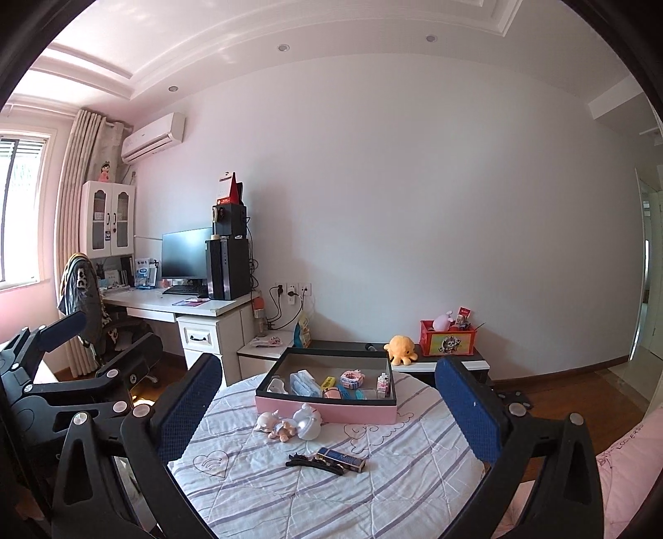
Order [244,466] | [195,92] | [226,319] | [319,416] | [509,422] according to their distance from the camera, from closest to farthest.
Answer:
[509,422]
[244,466]
[319,416]
[226,319]
[195,92]

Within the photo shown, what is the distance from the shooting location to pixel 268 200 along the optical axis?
167.6 centimetres

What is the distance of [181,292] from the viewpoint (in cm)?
166.5

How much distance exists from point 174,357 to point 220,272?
1283 mm

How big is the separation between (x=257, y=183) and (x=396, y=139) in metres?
1.015

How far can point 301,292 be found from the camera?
67.36 inches

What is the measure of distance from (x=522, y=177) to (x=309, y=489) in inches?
80.81

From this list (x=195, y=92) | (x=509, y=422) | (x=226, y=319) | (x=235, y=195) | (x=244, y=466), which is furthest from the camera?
(x=195, y=92)

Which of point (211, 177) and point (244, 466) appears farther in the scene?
point (211, 177)

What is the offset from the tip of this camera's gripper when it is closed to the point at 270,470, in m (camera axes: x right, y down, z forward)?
(-0.089, 0.257, 0.187)

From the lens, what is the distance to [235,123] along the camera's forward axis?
165.0 cm

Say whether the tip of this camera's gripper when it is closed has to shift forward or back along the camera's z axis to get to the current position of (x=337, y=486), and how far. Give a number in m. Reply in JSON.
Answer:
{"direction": "forward", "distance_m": 0.159}

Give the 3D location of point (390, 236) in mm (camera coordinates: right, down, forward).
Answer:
(404, -299, 1558)

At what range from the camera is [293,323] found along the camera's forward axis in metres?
1.727

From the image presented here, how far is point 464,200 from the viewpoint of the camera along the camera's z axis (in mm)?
1430

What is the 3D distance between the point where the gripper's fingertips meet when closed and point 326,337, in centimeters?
162.6

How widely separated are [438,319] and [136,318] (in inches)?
80.22

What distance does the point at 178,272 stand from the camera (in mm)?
1711

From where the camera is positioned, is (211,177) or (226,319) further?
(211,177)

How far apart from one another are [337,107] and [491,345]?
6.575 ft

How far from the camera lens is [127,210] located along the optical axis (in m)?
1.879

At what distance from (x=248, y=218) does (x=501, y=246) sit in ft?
5.785

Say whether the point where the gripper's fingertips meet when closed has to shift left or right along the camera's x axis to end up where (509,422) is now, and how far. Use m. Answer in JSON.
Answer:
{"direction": "right", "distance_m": 0.062}

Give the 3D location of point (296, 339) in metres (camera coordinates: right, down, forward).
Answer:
(-0.185, 0.342, 1.552)

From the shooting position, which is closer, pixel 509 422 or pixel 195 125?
pixel 509 422

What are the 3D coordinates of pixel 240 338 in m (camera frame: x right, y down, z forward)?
(-0.528, 0.339, 1.496)

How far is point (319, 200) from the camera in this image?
161.2 cm
